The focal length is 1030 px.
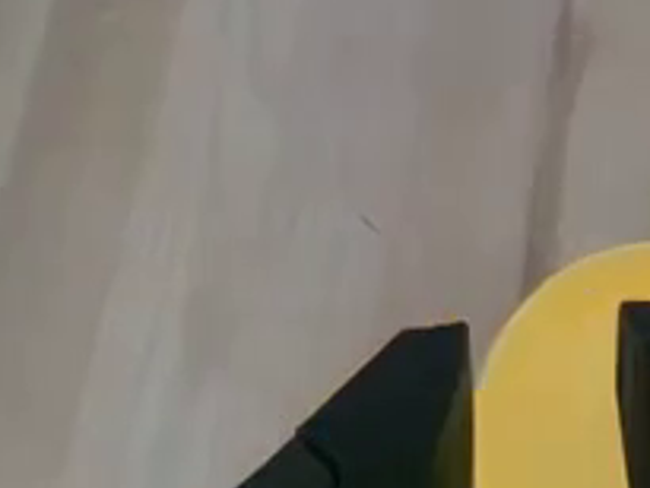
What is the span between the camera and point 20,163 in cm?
36.9

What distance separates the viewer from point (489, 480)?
28.6cm

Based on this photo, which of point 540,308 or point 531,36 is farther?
point 531,36

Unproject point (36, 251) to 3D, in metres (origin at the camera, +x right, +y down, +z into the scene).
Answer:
(-0.096, 0.002, 0.362)

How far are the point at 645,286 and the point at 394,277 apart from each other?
0.087 meters

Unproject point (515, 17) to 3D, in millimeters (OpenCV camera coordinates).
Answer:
(71, -84, 370)

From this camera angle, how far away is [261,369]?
34.8cm

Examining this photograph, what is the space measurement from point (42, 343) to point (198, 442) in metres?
0.062

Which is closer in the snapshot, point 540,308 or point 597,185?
point 540,308

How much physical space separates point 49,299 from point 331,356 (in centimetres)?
9.6

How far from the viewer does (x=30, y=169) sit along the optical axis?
369 mm

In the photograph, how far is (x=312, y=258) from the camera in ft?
1.164

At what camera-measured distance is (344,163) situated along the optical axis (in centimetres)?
36.2

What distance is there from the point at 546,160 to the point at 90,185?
160mm

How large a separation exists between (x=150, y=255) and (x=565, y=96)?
0.156m

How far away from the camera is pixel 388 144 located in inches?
14.27

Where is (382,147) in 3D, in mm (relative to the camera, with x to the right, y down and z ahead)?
(21, -35, 362)

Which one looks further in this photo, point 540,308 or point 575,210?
point 575,210

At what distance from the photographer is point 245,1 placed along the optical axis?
378mm

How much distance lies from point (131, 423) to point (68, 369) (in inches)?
1.10

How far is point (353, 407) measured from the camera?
0.082 meters
